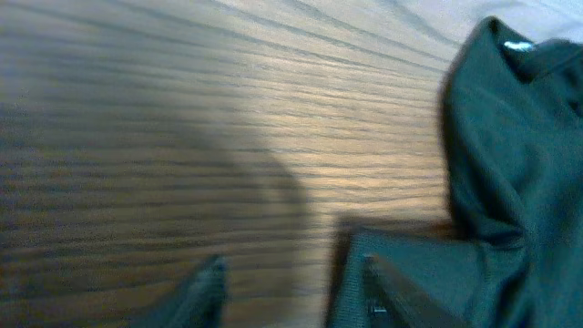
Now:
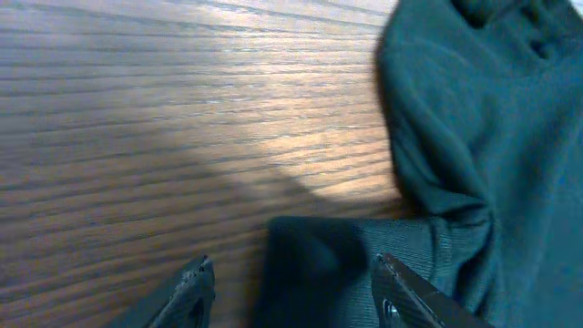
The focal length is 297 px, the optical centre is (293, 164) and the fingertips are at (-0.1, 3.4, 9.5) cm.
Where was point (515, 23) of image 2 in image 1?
[558, 83]
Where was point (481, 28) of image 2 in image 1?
[528, 84]
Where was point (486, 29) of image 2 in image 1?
[533, 86]
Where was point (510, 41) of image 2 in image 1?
[552, 98]
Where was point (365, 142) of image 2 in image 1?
[427, 168]
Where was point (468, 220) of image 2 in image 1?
[508, 244]
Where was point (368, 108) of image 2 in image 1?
[431, 140]
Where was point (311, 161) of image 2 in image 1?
[386, 177]
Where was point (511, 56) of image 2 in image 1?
[552, 111]
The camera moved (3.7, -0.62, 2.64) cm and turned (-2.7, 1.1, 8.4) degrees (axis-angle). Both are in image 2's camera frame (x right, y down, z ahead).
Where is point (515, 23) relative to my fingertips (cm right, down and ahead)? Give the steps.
Match in image 1: (558, 83)
Lens distortion: small
Without the rotation = (558, 83) rotated by (2.7, -1.1, -8.4) degrees = (537, 32)
Shift in x = 537 - 515 = 22 px
Pixels from centre = 537 - 293 = 244 px
Depth = (focal length * move right - pixels from centre * move ahead) / shift = (297 * 3.7 - 244 * 2.64) / 22 = (1098.9 - 644.16) / 22 = 454.74 / 22 = 20.7 cm
Right of the camera ~ 15.7 cm
Down from the camera ~ -10.0 cm
Offset = (right, down, depth) - fingertips = (15.7, -10.0, 20.7) - (-0.1, 3.4, 9.5) = (15.8, -13.4, 11.2) cm
Is that point where the fingertips would close? no
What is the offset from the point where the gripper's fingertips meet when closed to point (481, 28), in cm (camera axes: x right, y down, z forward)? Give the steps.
Match in image 1: (528, 84)
Lens distortion: small, but the shift is too small to rely on once the turn is undone
Depth by eye ~ 19.8 cm
Right of the camera ~ 12.7 cm
Down from the camera ~ -9.2 cm
Offset = (right, down, depth) - fingertips = (12.7, -9.2, 19.8) - (-0.1, 3.4, 9.5) = (12.8, -12.6, 10.3) cm
Is that point where the fingertips would close? no
